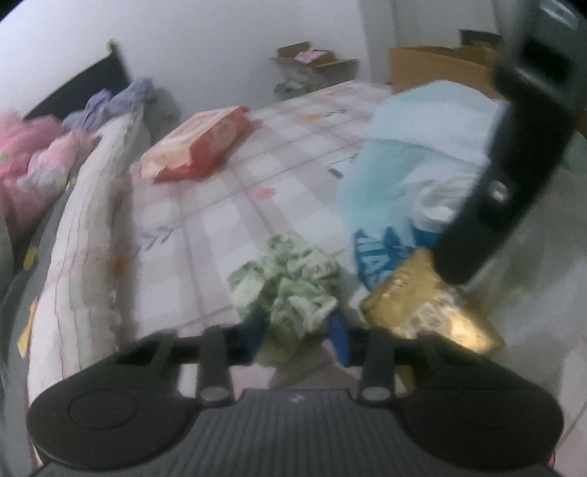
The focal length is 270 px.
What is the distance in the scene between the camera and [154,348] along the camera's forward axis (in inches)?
3.19

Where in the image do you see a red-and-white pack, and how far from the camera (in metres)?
(197, 148), 0.335 metres

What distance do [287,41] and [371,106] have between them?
1.68 meters

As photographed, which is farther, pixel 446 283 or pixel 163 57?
pixel 163 57

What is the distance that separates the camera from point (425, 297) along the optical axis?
0.12 meters

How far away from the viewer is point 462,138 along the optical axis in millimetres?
134

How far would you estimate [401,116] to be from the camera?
179 mm

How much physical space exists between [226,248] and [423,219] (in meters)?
0.17

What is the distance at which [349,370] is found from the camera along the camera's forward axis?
0.15 meters

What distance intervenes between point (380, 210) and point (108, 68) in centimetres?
187.2

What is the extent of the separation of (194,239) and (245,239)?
5.8 cm

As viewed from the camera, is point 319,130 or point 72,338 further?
point 319,130

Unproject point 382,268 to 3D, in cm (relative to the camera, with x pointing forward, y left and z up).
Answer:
(17.3, -5.6, -1.3)

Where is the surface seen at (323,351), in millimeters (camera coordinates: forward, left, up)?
(158, -16, -63)

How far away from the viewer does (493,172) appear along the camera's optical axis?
0.255 ft

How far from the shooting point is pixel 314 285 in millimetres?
147

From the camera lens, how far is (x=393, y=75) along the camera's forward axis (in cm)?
29.5

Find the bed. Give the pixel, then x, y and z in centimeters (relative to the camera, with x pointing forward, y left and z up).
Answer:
[227,206], at (28.8, 7.5, 4.5)

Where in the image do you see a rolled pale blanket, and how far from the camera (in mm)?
(91, 220), 230 mm

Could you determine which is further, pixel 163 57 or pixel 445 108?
pixel 163 57
